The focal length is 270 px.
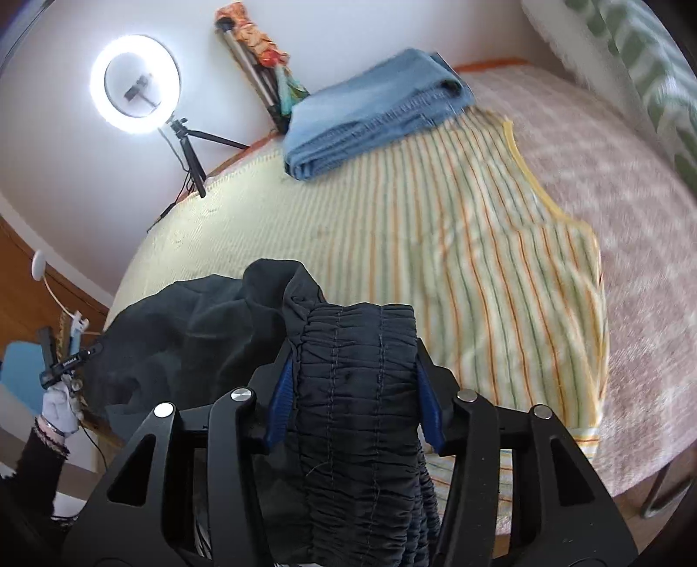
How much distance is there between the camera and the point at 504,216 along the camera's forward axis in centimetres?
17.1

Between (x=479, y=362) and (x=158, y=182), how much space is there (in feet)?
3.033

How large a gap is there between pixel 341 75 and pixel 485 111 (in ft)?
1.121

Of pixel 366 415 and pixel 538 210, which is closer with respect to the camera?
pixel 366 415

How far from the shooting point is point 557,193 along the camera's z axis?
0.535ft

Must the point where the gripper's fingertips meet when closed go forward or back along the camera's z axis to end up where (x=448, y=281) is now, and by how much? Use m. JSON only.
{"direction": "forward", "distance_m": 0.033}

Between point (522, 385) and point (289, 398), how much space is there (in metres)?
0.114

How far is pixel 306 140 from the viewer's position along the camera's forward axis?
30.5 cm

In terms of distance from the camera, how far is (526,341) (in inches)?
4.80

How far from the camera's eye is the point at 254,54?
353 millimetres

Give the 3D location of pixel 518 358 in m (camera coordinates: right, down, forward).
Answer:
(0.091, 0.045, 0.120)

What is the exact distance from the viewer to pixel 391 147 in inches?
10.85

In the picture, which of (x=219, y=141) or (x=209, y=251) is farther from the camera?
(x=219, y=141)

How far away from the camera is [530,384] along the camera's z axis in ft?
0.355

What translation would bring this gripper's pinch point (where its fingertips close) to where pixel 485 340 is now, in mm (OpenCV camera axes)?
(74, 0, 3)

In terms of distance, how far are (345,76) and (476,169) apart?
0.413 metres

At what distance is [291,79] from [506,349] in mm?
538

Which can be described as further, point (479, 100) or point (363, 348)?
point (479, 100)

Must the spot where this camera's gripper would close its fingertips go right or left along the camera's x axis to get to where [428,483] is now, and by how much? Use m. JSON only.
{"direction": "right", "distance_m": 0.034}

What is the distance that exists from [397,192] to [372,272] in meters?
0.085

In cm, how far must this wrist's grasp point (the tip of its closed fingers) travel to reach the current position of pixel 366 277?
7.4

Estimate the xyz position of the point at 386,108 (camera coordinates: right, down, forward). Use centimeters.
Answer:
(4.3, -19.1, 26.6)

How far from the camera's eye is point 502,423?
0.063 metres

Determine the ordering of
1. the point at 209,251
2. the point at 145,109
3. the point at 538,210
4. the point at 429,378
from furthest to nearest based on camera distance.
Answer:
the point at 145,109, the point at 209,251, the point at 538,210, the point at 429,378

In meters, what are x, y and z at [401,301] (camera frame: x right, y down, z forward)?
(0.034, 0.017, 0.169)

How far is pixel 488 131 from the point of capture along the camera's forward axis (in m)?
0.229

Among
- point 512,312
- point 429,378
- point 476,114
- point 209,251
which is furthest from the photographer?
point 209,251
